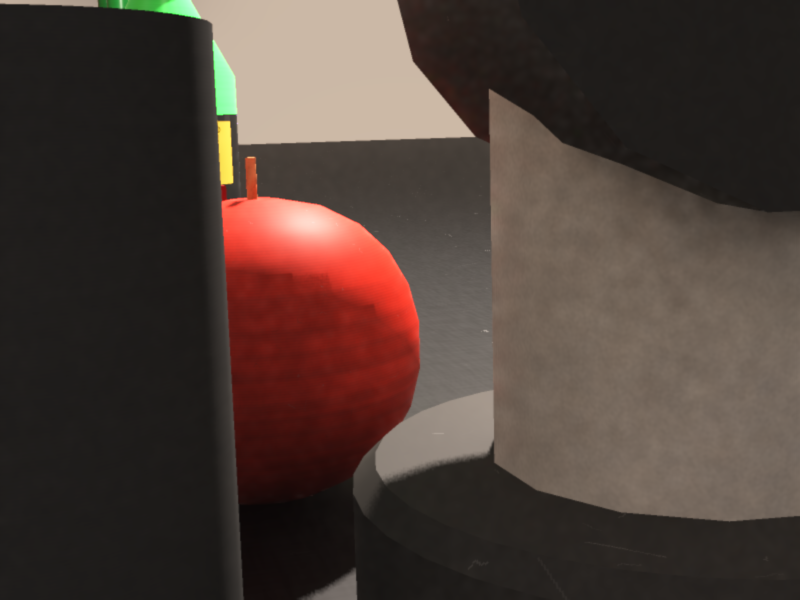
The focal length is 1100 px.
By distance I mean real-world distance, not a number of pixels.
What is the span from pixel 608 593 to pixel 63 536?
7.1 centimetres

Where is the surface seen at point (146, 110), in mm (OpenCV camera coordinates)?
(-34, -25, 145)

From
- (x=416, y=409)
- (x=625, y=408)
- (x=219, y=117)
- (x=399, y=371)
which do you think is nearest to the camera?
(x=625, y=408)

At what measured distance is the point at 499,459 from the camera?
0.186 meters

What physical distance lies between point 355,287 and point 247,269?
25 millimetres

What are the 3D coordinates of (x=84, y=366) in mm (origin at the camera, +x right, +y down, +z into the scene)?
(-41, 9, 142)

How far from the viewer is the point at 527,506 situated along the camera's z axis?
16.6cm

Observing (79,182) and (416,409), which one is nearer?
(79,182)

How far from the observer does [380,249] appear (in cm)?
26.7

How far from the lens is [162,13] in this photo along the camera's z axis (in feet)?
0.481

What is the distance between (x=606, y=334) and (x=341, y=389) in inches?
3.74

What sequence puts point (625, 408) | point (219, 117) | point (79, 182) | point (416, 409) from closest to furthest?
point (79, 182)
point (625, 408)
point (416, 409)
point (219, 117)

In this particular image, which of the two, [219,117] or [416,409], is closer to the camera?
[416,409]

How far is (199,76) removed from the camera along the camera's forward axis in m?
0.156

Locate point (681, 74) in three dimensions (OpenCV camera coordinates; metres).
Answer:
(0.034, -0.027, 0.132)

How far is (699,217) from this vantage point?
0.152m

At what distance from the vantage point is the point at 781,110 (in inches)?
5.28

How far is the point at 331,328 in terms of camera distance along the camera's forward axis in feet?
0.794

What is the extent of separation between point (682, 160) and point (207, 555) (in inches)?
3.46

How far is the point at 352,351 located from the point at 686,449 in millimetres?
101

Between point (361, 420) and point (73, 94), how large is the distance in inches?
5.09

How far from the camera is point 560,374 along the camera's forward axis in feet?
0.548
